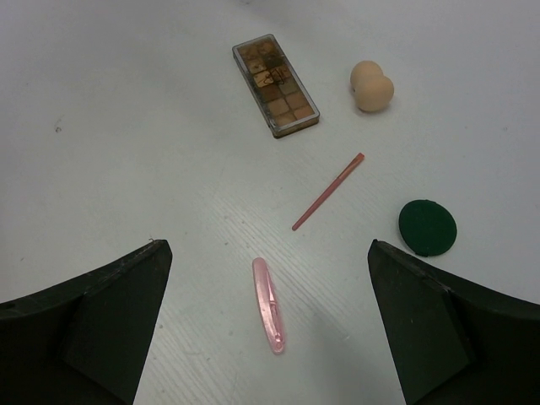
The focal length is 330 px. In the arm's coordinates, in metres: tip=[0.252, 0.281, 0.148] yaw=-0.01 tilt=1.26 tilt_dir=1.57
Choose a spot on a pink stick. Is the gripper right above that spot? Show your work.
Pink stick: at (268, 304)
Going straight down, the gripper lands at: (276, 293)
Offset right in the picture ≈ -0.007 m
Offset up in the picture ≈ -0.009 m
Picture right, in the arm's axes = (cos(yaw), sin(yaw)) = (cos(-0.01), sin(-0.01)) = (1.000, -0.010)
Picture up, in the arm's axes = (-sin(yaw), cos(yaw)) = (0.010, 1.000)
Move = offset right · picture right + offset up · picture up = -0.007 · (1.000, -0.010) + (-0.009) · (0.010, 1.000) = (-0.007, -0.009) m
New position = tip + move = (0.252, 0.281) + (-0.007, -0.009) = (0.245, 0.272) m
Distance to move = √((-0.007)² + (-0.009)²) = 0.011 m
Lined up (within 0.02 m)? 0.011 < 0.02, so yes
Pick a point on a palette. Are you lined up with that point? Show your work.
Palette: at (276, 84)
Going straight down, the gripper lands at: (276, 293)
Offset right in the picture ≈ 0.002 m
Offset up in the picture ≈ 0.219 m
Picture right, in the arm's axes = (cos(yaw), sin(yaw)) = (cos(-0.01), sin(-0.01)) = (1.000, -0.010)
Picture up, in the arm's axes = (-sin(yaw), cos(yaw)) = (0.010, 1.000)
Move = offset right · picture right + offset up · picture up = 0.002 · (1.000, -0.010) + 0.219 · (0.010, 1.000) = (0.004, 0.219) m
New position = tip + move = (0.252, 0.281) + (0.004, 0.219) = (0.256, 0.500) m
Distance to move = √(0.004² + 0.219²) = 0.219 m
Lined up (within 0.02 m)? 0.219 ≥ 0.02, so no
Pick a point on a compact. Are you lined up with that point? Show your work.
Compact: at (427, 228)
Going straight down, the gripper lands at: (276, 293)
Offset right in the picture ≈ 0.133 m
Offset up in the picture ≈ 0.053 m
Picture right, in the arm's axes = (cos(yaw), sin(yaw)) = (cos(-0.01), sin(-0.01)) = (1.000, -0.010)
Picture up, in the arm's axes = (-sin(yaw), cos(yaw)) = (0.010, 1.000)
Move = offset right · picture right + offset up · picture up = 0.133 · (1.000, -0.010) + 0.053 · (0.010, 1.000) = (0.134, 0.052) m
New position = tip + move = (0.252, 0.281) + (0.134, 0.052) = (0.386, 0.333) m
Distance to move = √(0.134² + 0.052²) = 0.144 m
Lined up (within 0.02 m)? 0.144 ≥ 0.02, so no
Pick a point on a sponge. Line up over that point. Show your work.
Sponge: at (371, 86)
Going straight down, the gripper lands at: (276, 293)
Offset right in the picture ≈ 0.095 m
Offset up in the picture ≈ 0.189 m
Picture right, in the arm's axes = (cos(yaw), sin(yaw)) = (cos(-0.01), sin(-0.01)) = (1.000, -0.010)
Picture up, in the arm's axes = (-sin(yaw), cos(yaw)) = (0.010, 1.000)
Move = offset right · picture right + offset up · picture up = 0.095 · (1.000, -0.010) + 0.189 · (0.010, 1.000) = (0.097, 0.188) m
New position = tip + move = (0.252, 0.281) + (0.097, 0.188) = (0.349, 0.469) m
Distance to move = √(0.097² + 0.188²) = 0.212 m
Lined up before the move (within 0.02 m)? 0.212 ≥ 0.02, so no
